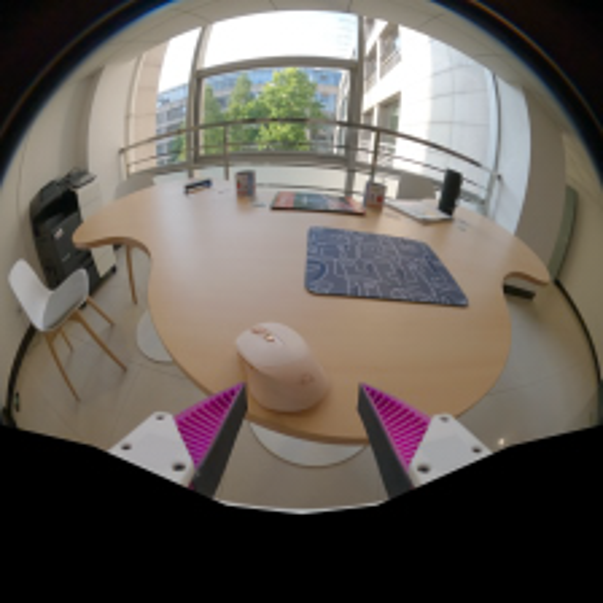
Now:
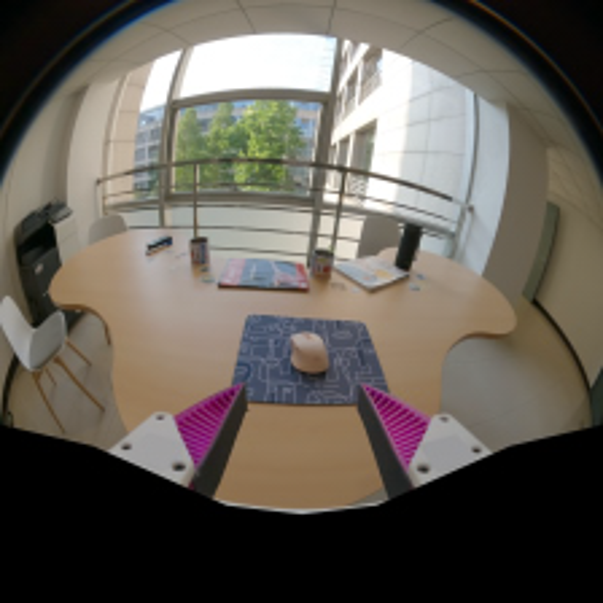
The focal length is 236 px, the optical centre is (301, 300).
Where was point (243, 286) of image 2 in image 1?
[298, 208]
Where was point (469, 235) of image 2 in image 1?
[498, 202]
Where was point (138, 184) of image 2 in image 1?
[164, 149]
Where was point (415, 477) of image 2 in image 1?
on the gripper
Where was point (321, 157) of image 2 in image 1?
[353, 117]
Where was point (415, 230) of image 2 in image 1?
[456, 177]
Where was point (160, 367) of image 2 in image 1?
[213, 268]
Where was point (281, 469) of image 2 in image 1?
[381, 366]
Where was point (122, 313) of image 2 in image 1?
[163, 233]
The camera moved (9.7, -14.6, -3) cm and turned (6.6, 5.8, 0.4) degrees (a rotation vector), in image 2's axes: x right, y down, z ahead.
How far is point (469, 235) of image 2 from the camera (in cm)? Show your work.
Match in image 1: (498, 202)
Lens distortion: too large to triangulate
Estimated depth ≈ 191.4 cm
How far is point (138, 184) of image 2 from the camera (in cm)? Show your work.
Match in image 1: (164, 149)
Lens distortion: too large to triangulate
Estimated depth ≈ 182.6 cm
